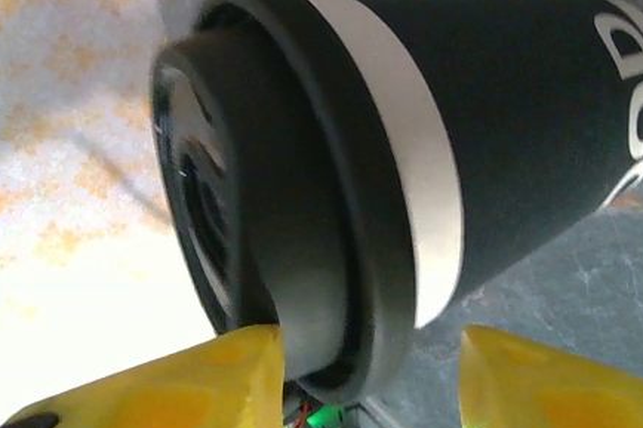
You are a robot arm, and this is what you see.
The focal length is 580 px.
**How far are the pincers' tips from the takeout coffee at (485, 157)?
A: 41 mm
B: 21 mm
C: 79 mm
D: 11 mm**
A

